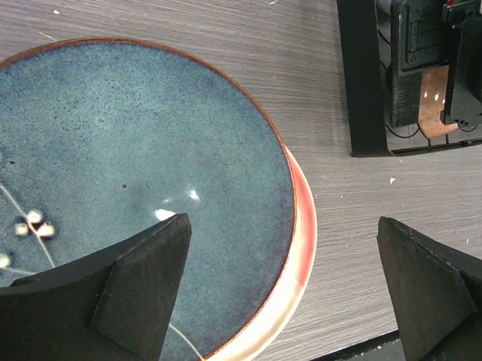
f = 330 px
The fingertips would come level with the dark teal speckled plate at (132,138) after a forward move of 8 centimeters.
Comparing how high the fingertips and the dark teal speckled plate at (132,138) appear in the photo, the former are lower.
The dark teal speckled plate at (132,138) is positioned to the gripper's left.
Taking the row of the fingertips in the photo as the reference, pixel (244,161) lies above it.
